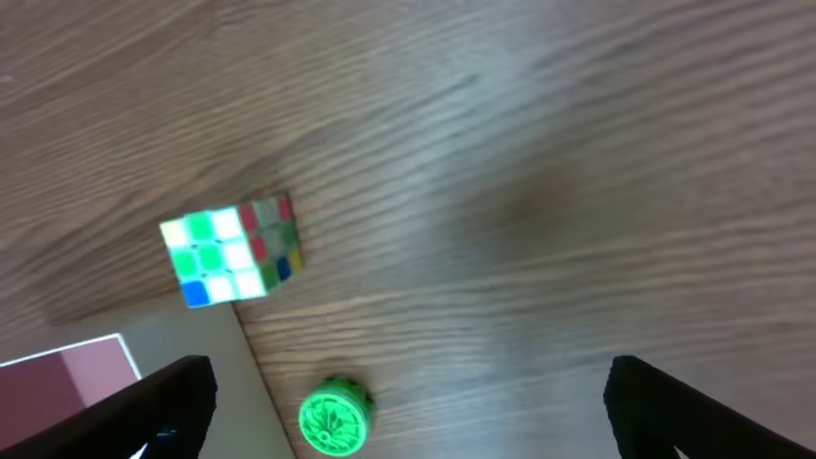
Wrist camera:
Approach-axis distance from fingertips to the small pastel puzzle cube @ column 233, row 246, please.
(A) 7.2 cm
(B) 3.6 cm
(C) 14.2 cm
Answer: (C)
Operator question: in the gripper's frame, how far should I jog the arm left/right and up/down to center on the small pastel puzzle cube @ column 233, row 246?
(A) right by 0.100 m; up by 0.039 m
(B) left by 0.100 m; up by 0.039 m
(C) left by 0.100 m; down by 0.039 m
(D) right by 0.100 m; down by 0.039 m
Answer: (C)
